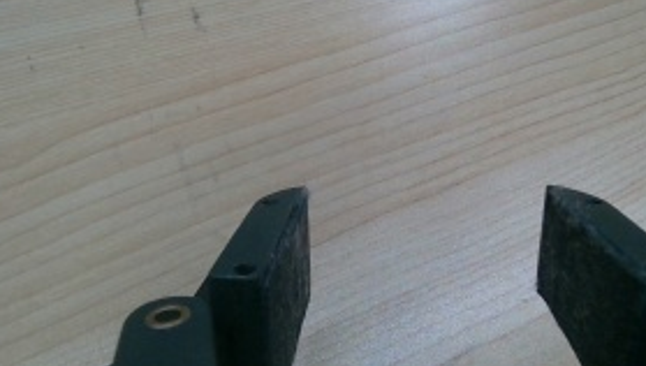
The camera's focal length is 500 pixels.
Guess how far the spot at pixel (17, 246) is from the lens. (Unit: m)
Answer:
0.158 meters
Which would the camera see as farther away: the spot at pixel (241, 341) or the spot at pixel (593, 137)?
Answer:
The spot at pixel (593, 137)
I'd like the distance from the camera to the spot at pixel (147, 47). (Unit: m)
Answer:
0.203 meters
